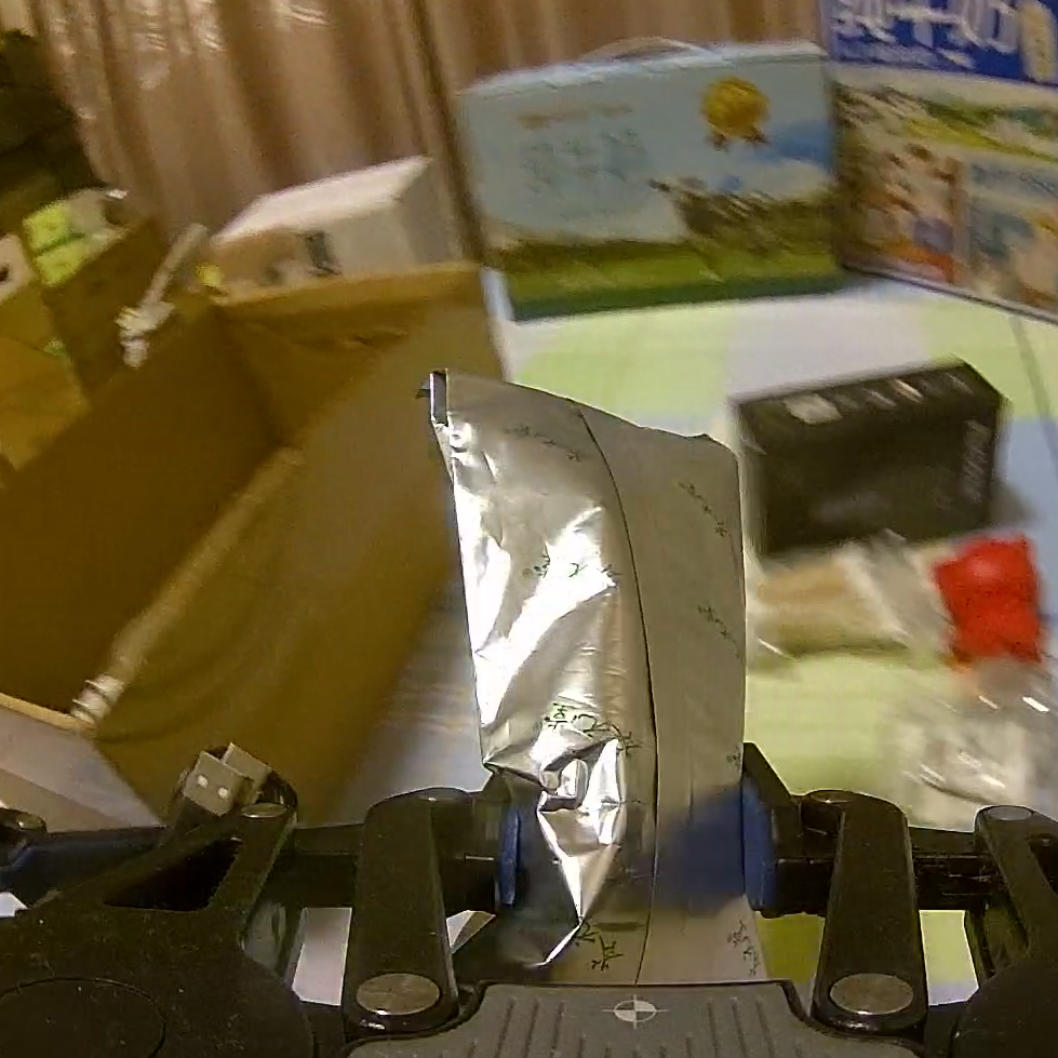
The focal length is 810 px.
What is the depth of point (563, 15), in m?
1.230
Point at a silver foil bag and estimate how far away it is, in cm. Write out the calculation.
Position in the image: (602, 544)
Opposite edges: (474, 682), (743, 669)
Size in the image = √((743 − 474)² + (682 − 669)²) = 269 px
True size ≈ 4.3 cm
Depth = focal length × true size ÷ size in the image = 810 × 4.3 ÷ 269 = 12.9 cm
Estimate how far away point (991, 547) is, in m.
0.330
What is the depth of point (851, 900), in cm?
7.2
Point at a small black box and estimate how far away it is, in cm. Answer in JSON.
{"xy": [842, 460], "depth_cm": 35.2}
